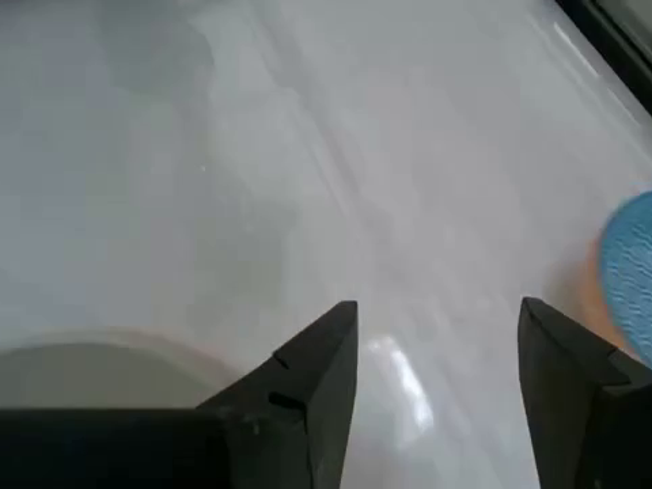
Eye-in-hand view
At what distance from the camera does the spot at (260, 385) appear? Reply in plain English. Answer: The spot at (260, 385) sits 2.7 inches from the camera.
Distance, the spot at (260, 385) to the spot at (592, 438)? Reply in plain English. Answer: distance from the spot at (260, 385) to the spot at (592, 438) is roughly 2.0 inches
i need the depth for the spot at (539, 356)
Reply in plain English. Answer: The depth of the spot at (539, 356) is 3.2 inches.
